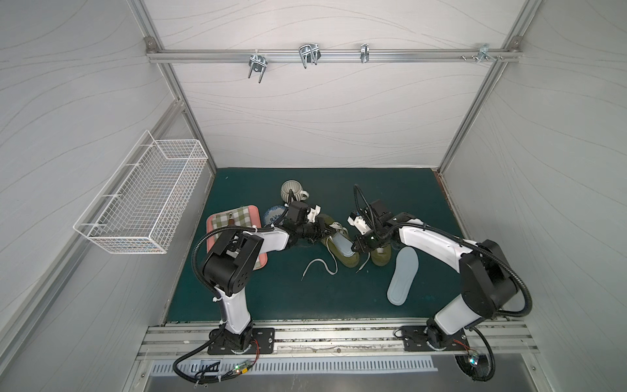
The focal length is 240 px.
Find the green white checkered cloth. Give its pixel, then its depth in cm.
(242, 217), 103.7 cm
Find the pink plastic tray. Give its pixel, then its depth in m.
(254, 212), 1.063 m
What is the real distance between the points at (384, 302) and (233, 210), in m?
0.711
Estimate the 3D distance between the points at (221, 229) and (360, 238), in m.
0.449
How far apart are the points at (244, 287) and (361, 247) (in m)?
0.391
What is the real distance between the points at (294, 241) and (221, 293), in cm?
27.4
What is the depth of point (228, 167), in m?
1.245
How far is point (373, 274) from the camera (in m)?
0.900
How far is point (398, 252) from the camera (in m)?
0.940
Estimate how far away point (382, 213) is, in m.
0.723
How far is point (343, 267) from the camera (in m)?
0.908
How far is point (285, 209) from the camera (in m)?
0.787
